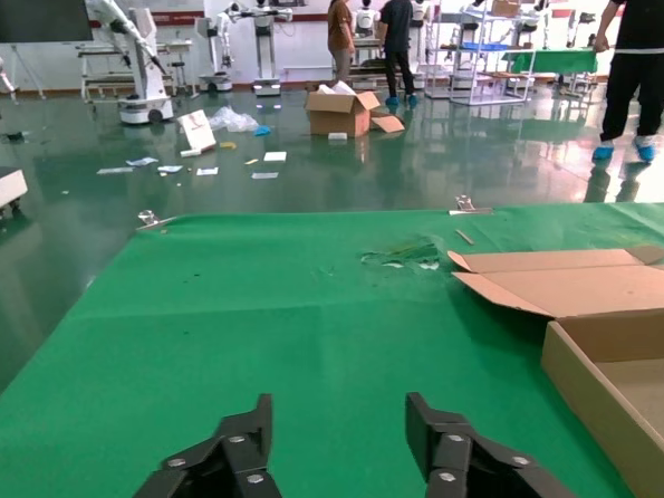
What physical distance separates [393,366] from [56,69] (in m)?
6.483

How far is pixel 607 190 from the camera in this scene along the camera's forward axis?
8.717 ft

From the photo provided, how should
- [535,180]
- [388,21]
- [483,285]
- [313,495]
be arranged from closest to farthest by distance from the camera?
1. [313,495]
2. [483,285]
3. [535,180]
4. [388,21]

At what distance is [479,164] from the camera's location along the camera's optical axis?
3.168 metres

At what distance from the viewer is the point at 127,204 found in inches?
102.76

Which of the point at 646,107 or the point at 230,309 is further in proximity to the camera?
the point at 646,107

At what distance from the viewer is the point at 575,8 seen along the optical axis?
521.7 centimetres

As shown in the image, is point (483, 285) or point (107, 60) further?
point (107, 60)

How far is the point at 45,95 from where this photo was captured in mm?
5476

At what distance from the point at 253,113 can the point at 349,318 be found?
4562 mm

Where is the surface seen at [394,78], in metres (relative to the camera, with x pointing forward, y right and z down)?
(5.009, 0.717, -1.952)

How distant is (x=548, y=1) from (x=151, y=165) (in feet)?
15.745

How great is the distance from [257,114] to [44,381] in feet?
15.130

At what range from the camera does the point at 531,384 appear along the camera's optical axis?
442mm

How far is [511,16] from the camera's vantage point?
4.733 meters

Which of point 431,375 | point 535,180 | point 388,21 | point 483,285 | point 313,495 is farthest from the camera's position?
point 388,21

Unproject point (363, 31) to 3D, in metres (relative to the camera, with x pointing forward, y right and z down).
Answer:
(5.147, 0.370, -2.570)

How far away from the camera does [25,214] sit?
2456 millimetres

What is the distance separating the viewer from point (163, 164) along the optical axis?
3.302 meters

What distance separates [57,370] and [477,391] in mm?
446

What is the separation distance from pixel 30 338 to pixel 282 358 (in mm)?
1464

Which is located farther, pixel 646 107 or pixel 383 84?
pixel 383 84

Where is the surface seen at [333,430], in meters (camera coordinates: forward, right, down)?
(0.396, 0.001, 0.164)
